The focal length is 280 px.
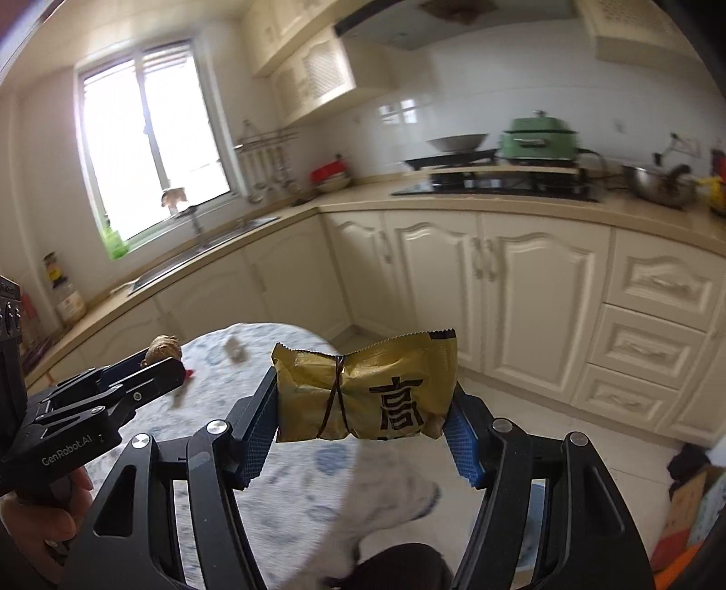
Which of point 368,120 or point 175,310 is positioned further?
point 368,120

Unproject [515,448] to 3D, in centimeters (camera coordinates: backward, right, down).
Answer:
(-6.2, 4.5, 4.3)

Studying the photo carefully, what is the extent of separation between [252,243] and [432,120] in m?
1.061

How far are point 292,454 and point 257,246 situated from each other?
1030 mm

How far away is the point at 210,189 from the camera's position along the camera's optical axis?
1.537 metres

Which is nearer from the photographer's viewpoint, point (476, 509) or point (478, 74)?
point (476, 509)

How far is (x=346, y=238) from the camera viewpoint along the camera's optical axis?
127.1cm

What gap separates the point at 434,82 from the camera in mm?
1027

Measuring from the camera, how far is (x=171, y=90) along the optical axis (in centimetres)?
112.5

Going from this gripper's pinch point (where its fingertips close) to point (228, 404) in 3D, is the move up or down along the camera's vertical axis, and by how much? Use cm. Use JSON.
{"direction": "down", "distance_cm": 12.1}

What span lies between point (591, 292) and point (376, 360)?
0.796 metres

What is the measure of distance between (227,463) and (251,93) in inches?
79.61

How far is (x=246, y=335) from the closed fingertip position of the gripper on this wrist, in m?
0.461

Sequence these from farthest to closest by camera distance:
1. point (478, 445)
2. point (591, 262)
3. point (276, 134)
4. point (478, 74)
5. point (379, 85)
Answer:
point (276, 134), point (379, 85), point (478, 74), point (591, 262), point (478, 445)

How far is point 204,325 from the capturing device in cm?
106.3

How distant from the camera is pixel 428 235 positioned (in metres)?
0.927

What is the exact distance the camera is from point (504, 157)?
0.678 metres

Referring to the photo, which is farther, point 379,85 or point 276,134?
point 276,134

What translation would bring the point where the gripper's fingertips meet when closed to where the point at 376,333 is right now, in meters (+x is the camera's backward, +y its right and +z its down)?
(-1.361, 0.109, 0.154)

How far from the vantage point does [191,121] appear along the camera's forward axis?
1.304 metres

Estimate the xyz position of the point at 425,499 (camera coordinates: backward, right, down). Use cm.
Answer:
(-32.7, 10.3, 30.0)

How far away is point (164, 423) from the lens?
0.342 meters

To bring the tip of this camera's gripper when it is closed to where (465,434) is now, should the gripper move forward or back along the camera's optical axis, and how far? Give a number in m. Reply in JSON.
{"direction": "back", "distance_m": 0.054}

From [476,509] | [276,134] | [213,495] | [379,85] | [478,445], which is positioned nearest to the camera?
[213,495]

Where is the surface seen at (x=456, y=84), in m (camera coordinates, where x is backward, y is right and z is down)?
(-0.960, 0.467, -0.991)

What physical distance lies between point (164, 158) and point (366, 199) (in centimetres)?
131.8

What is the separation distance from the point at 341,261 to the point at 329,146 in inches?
38.72
